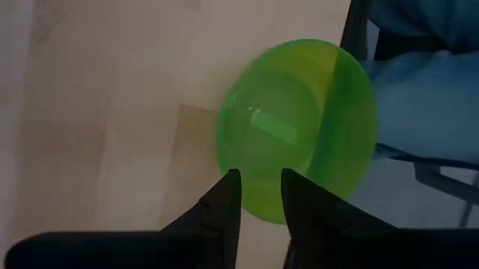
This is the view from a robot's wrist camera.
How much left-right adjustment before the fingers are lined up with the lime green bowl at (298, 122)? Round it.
right: 0.04 meters
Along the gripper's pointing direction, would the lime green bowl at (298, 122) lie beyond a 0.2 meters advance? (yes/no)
no
